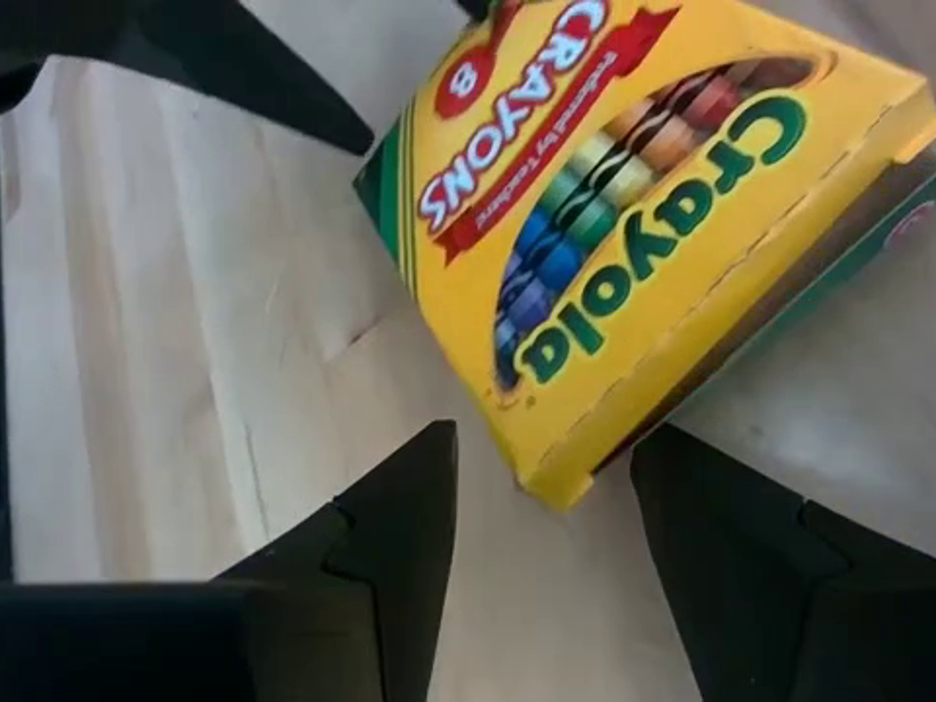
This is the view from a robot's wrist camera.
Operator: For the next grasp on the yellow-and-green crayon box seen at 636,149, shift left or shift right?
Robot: right
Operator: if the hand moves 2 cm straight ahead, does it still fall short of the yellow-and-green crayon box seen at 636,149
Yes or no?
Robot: no
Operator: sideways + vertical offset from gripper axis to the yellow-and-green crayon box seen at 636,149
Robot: right: 1.1 cm and up: 5.0 cm
